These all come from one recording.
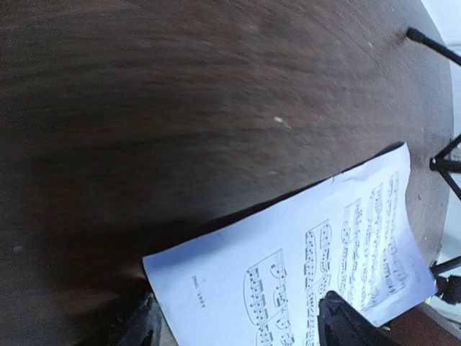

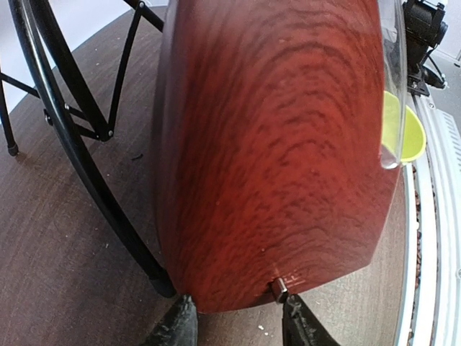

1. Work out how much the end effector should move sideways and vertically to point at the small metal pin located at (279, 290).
right 1.6 cm; up 0.9 cm
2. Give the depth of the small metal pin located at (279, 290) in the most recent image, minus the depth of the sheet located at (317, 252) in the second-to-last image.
-6.0 cm
